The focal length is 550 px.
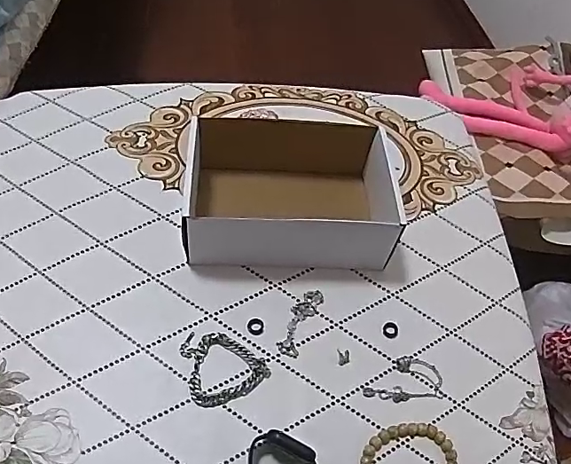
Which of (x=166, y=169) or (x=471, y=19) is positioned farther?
(x=471, y=19)

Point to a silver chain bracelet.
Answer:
(226, 372)

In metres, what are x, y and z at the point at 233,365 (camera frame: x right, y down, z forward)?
(-0.041, 0.106, 0.424)

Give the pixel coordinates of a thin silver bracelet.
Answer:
[412, 381]

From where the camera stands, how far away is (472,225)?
1.780 ft

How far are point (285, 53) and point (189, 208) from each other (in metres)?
1.109

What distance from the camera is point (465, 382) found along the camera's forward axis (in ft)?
1.436

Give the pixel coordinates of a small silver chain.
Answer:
(299, 314)

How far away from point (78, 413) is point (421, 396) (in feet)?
0.912

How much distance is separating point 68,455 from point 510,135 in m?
0.933

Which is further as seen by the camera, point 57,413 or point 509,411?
point 509,411

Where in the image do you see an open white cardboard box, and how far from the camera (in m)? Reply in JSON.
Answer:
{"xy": [294, 227], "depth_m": 0.441}

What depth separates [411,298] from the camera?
1.581ft

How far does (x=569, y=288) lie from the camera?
92.8 centimetres

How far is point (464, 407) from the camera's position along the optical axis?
425 millimetres

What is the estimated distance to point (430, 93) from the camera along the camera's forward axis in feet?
3.295

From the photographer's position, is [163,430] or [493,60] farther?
[493,60]

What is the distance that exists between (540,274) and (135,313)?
891mm

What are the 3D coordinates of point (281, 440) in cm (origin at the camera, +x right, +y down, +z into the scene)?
(-0.1, 15.4, 38.4)

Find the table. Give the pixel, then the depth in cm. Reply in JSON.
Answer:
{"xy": [53, 285], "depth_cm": 44.8}

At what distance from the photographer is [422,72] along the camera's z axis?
4.804 feet

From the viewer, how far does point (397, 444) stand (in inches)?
15.73

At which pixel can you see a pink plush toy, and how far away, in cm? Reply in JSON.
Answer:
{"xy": [568, 137], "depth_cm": 87.1}
